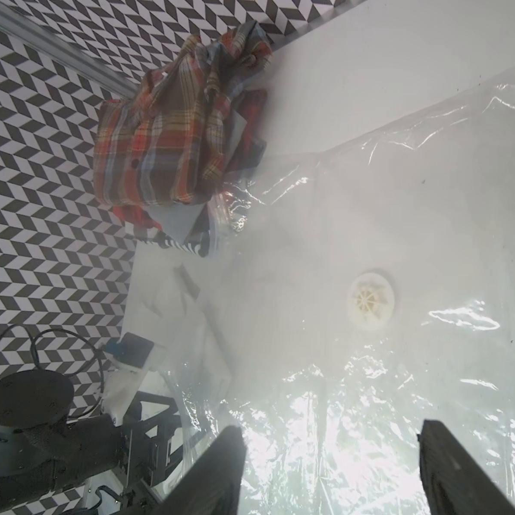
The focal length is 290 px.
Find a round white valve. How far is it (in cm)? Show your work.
Position in the image: (371, 299)
Opposite edges: (347, 301), (394, 301)
Apparent size = 394 - 347 = 47 px
Physical size ≈ 4.7 cm
Distance from the camera = focal length × physical size / apparent size = 290 × 4.7 / 47 = 29.0 cm
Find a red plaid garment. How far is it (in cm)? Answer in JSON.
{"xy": [161, 139], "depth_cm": 38.3}
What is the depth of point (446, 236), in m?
0.260
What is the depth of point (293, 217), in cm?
36.7
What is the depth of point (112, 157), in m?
0.444
